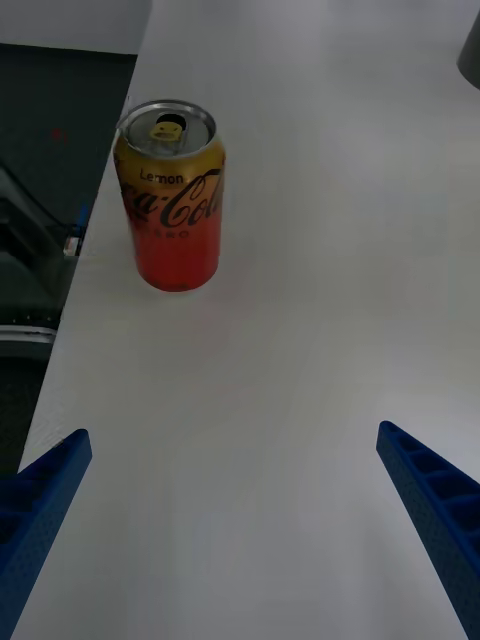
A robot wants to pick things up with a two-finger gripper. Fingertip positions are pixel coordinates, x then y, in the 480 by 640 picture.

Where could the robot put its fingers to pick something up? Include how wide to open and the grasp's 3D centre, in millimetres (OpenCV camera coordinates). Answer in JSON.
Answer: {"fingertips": [[97, 172], [240, 174]], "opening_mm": 87, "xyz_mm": [-40, -92, 243]}

